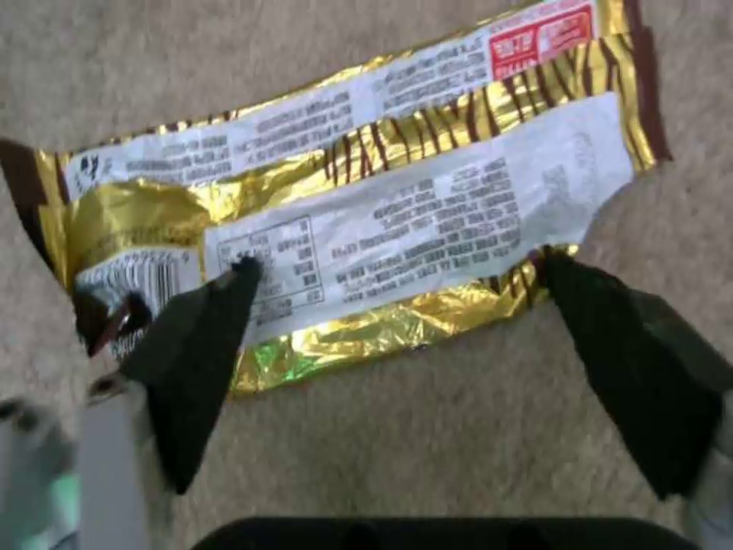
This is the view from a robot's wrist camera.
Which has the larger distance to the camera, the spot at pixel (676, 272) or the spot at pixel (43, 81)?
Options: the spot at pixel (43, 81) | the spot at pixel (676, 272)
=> the spot at pixel (43, 81)
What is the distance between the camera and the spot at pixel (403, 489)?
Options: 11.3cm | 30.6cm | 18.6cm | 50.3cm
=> 11.3cm
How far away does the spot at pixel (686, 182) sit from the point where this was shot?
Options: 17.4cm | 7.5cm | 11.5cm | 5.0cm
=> 11.5cm
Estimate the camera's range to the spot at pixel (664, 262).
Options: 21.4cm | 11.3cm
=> 11.3cm
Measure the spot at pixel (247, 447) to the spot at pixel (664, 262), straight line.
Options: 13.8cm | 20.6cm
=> 13.8cm
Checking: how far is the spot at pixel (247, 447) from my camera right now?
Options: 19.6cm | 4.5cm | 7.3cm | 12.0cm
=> 12.0cm
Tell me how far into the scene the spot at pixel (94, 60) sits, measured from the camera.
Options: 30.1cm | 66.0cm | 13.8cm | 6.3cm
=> 13.8cm
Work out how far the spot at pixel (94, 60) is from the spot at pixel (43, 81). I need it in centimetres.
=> 1.9cm
